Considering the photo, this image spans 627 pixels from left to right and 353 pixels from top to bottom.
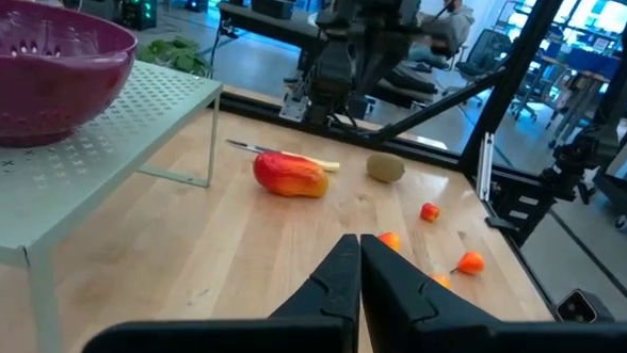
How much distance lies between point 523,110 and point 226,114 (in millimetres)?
5264

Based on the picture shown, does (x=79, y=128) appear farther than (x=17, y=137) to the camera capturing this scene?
Yes

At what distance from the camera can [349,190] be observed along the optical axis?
0.598m

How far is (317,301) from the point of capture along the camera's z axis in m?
0.064

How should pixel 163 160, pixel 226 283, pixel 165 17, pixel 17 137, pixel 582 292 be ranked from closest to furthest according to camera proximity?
pixel 17 137
pixel 226 283
pixel 582 292
pixel 163 160
pixel 165 17

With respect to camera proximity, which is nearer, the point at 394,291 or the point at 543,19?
the point at 394,291

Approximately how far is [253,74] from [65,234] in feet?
11.712

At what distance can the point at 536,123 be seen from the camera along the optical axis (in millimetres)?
4707

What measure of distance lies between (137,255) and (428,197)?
0.493 m

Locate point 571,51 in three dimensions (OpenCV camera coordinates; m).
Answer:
(3.037, -1.472, 3.967)

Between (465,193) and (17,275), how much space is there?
0.702 metres

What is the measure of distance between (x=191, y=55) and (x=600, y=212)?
12.854 feet

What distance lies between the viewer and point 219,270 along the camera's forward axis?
37.7 centimetres

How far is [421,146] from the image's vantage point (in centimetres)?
83.4

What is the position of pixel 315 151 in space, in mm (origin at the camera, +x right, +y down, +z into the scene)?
(4, -49, 695)

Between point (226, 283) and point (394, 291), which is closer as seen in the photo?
point (394, 291)

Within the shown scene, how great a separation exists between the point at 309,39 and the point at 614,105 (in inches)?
32.63

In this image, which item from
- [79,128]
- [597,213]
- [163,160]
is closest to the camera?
[79,128]

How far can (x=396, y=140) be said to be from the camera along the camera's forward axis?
32.52 inches

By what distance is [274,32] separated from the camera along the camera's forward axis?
1161 mm

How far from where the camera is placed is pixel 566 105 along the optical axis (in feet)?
13.441

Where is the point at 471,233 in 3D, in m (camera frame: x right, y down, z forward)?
(0.269, 0.096, 0.574)

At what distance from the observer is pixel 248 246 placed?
1.375ft
